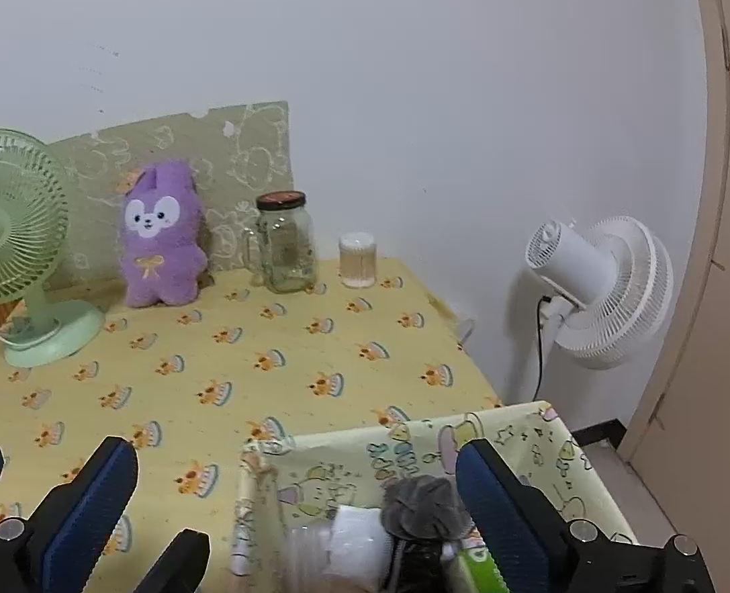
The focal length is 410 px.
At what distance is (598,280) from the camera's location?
0.62m

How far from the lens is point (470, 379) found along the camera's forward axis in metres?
0.42

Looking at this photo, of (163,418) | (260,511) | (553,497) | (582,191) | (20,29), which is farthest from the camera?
(582,191)

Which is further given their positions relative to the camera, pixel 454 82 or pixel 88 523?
pixel 454 82

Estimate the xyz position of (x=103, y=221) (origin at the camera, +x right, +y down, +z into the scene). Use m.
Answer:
(-0.430, -0.136, 0.588)

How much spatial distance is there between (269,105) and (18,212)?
0.40 meters

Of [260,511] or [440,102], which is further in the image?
[440,102]

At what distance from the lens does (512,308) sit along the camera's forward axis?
85.2cm

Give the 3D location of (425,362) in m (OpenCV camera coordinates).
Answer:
(0.067, 0.071, 0.447)

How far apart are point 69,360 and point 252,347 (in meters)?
0.25

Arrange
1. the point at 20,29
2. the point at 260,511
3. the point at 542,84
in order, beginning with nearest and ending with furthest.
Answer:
the point at 260,511
the point at 20,29
the point at 542,84

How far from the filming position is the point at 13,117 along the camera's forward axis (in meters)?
0.46

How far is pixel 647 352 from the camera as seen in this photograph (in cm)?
104.4

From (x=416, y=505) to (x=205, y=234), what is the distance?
1.886 feet

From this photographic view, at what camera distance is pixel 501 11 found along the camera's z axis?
58.1 centimetres

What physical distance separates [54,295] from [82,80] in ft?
1.26

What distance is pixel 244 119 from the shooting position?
1.916 feet

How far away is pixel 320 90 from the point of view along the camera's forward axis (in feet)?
1.94

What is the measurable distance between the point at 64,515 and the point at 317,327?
0.45m

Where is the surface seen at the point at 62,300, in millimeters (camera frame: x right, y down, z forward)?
(-512, -2, 571)

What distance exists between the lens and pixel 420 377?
424 millimetres

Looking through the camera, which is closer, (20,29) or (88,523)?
(88,523)

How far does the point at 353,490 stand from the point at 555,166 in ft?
2.41
